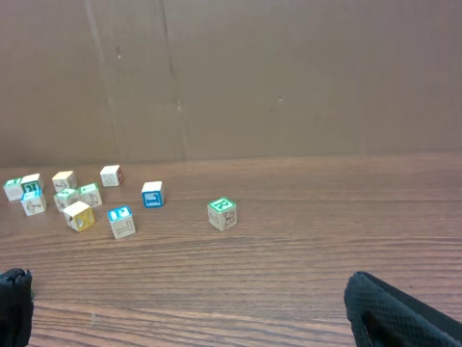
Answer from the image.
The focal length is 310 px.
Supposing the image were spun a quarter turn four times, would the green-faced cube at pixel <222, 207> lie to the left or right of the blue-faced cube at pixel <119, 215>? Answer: right
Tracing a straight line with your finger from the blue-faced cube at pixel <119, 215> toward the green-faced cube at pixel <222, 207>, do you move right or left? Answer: right
